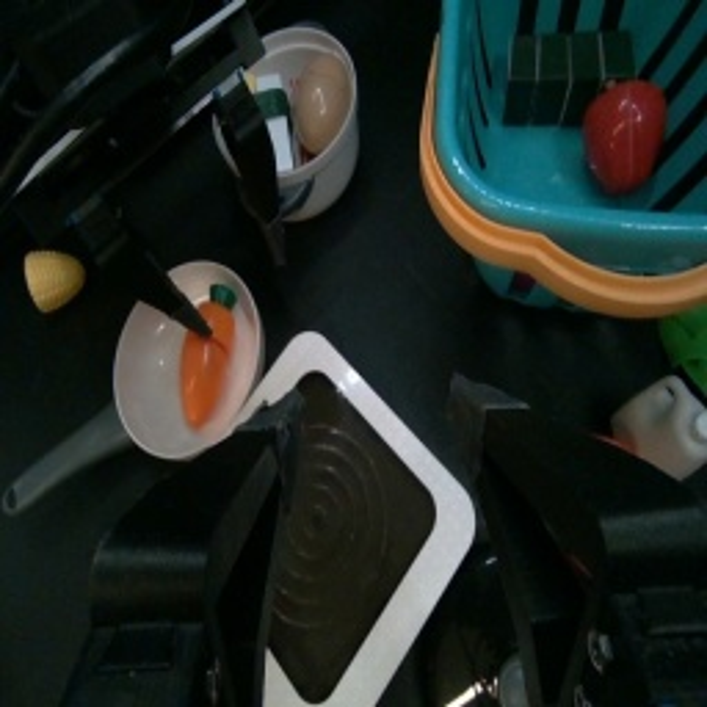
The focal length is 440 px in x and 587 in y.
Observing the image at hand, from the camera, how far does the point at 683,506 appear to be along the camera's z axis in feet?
0.238

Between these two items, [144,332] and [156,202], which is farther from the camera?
[156,202]

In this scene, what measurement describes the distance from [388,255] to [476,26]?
14.4cm

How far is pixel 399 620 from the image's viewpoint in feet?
0.805

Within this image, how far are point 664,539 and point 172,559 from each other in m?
0.081

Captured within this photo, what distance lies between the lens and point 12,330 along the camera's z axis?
15.36 inches

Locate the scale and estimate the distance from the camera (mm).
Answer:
[346, 553], 264 mm

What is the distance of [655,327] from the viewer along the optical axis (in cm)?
29.3

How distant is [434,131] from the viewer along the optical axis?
0.722 feet

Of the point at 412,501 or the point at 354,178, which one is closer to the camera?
the point at 412,501

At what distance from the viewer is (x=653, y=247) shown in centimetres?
18.9

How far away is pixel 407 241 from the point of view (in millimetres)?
346

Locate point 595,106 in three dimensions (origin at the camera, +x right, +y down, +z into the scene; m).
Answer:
(0.172, -0.132, 0.308)

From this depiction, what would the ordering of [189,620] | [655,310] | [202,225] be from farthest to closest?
[202,225], [655,310], [189,620]

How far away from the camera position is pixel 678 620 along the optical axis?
0.067 metres

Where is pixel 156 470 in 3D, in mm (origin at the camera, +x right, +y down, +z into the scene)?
(-148, 66, 320)

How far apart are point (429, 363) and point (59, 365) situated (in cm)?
31.2

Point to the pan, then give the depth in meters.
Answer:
(150, 374), 0.335 meters

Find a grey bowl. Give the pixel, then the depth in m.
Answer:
(321,191), 0.341 m

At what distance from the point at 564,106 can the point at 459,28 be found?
5.62 inches
